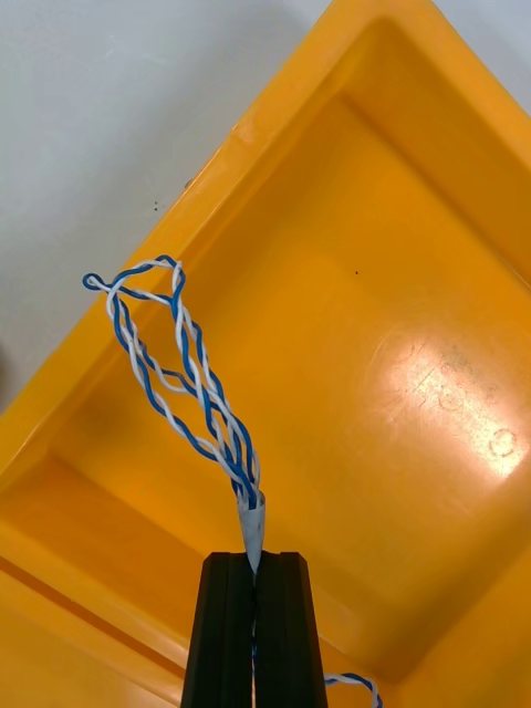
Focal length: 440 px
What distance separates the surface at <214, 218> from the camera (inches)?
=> About 7.4 inches from the camera.
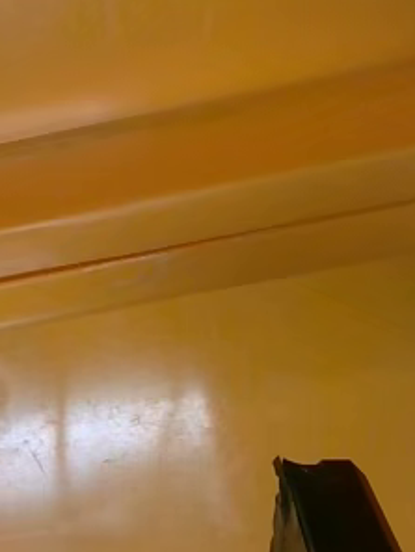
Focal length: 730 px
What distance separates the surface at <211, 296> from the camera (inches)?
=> About 11.1 inches from the camera.
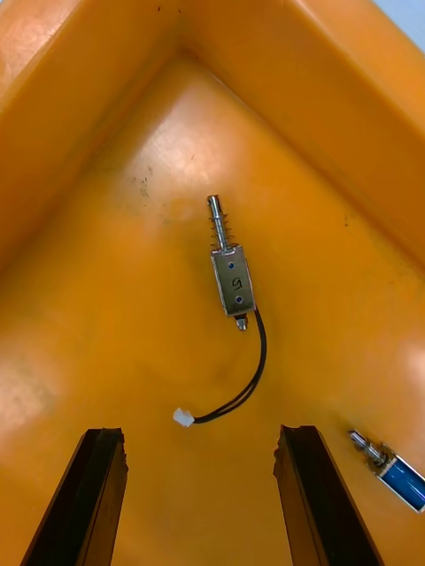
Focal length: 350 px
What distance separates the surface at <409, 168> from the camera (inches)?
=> About 4.6 inches from the camera.
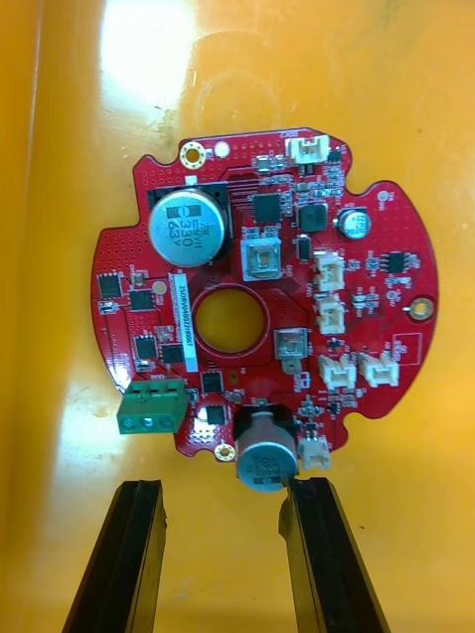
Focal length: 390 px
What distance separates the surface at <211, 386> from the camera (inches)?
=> About 4.3 inches from the camera.
